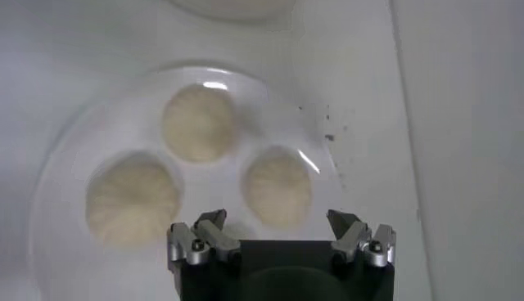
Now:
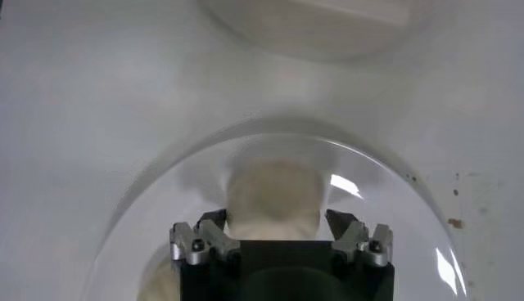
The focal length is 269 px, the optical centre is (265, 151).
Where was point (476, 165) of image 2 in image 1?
[340, 98]
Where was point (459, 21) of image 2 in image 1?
out of view
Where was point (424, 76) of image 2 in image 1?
[304, 35]
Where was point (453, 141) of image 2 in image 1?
[325, 81]
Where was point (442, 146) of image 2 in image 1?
[318, 84]
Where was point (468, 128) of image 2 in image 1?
[335, 73]
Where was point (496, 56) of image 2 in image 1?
[350, 25]
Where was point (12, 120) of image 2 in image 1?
out of view
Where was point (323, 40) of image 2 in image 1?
out of view
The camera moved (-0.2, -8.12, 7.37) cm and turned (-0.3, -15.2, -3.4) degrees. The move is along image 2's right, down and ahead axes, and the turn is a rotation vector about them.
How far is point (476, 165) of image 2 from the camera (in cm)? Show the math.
Same point in image 1: (340, 98)
Lens distortion: small
With the camera's turn undone = (340, 98) rotated by (0.3, 15.2, 3.4) degrees = (429, 97)
Disparity in y = 97 − 165 = -68 px
Pixels from centre = 97 − 151 = -54 px
Depth = (focal length × move down − pixels from centre × move ahead) ÷ disparity = (269 × (-8.12) − (-54) × 7.37) ÷ (-68) = (-2184.28 − (-397.98)) ÷ (-68) = -1786.3 ÷ (-68) = 26.3 cm
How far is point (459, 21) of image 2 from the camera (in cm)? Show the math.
Same point in image 1: out of view, so can't triangulate
Estimated depth ≈ 28.1 cm
